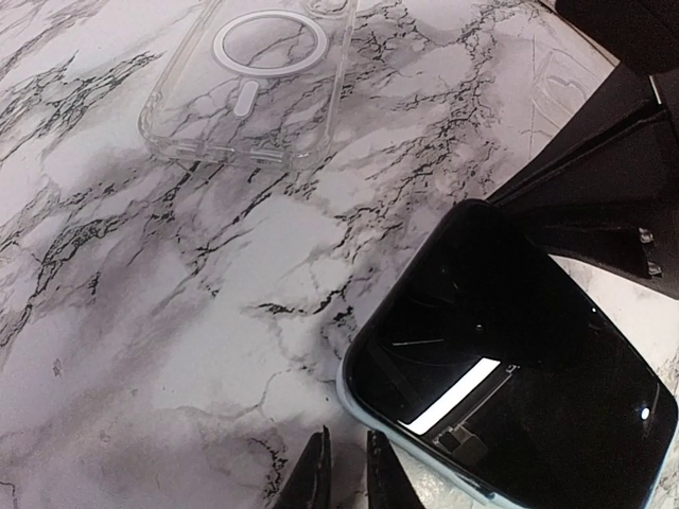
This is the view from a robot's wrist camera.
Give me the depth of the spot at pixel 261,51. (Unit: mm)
Approximately 145 millimeters.
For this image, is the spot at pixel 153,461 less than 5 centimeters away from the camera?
No.
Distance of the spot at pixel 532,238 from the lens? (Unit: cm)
Approximately 11.5 centimeters.
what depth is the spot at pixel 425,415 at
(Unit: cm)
Approximately 8.7 centimeters.
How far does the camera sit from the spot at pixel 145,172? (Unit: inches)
Approximately 4.6 inches.
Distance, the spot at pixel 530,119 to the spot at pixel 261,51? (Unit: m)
Approximately 0.140 meters.
